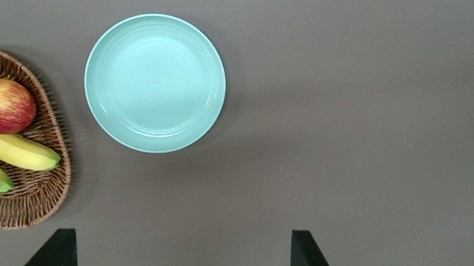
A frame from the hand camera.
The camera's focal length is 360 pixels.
Up or down in image to aim the jaws at the red-yellow apple at x=4, y=106: Up
Up or down in image to aim the jaws at the pale mint-green plate at x=154, y=73: Up
lateral correction for the pale mint-green plate at x=154, y=73: Left
the red-yellow apple at x=4, y=106 forward offset from the gripper tips along the gripper's axis: 11.9 in
fingertip plane to the pale mint-green plate at x=154, y=73: 14.5 in
gripper lateral delta to the red-yellow apple at x=4, y=106: Left by 9.9 in
